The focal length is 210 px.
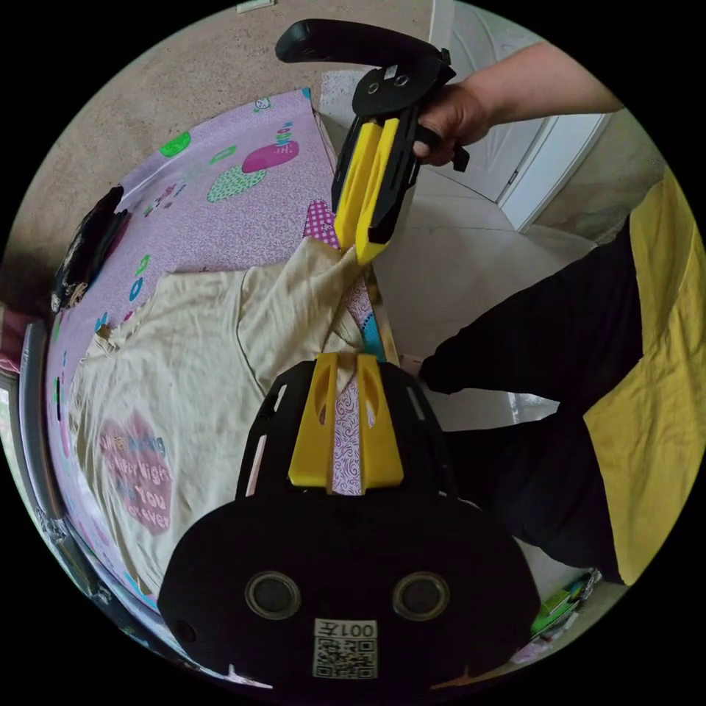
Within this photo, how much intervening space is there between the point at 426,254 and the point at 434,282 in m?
0.177

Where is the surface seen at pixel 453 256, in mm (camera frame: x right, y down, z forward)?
(524, -549, 961)

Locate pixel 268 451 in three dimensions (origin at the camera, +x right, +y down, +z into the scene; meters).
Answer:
(-0.032, 0.034, 0.068)

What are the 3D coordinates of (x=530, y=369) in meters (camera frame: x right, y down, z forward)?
(0.255, 0.015, 0.238)

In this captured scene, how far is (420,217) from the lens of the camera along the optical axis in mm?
1016

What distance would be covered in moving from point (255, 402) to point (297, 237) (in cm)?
18.3

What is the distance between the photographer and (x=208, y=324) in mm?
178

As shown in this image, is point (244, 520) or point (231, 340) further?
point (231, 340)

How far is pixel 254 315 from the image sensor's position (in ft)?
0.541

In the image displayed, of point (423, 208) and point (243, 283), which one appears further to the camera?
point (423, 208)

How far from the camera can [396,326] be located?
91.2 centimetres

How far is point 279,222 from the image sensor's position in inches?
8.50

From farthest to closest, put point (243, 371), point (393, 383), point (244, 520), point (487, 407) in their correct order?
point (487, 407) > point (243, 371) > point (393, 383) > point (244, 520)

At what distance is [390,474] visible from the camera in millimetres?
63

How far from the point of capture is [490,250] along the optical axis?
0.963m

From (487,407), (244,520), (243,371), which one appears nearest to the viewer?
(244,520)

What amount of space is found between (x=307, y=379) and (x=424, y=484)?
6.9cm

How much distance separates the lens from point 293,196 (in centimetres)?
22.5

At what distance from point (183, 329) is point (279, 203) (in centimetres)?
20.3

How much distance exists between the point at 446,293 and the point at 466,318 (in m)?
0.154

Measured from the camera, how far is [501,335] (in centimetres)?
29.2

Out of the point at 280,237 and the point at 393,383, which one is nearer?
the point at 393,383

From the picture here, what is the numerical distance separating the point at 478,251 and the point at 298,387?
1287mm
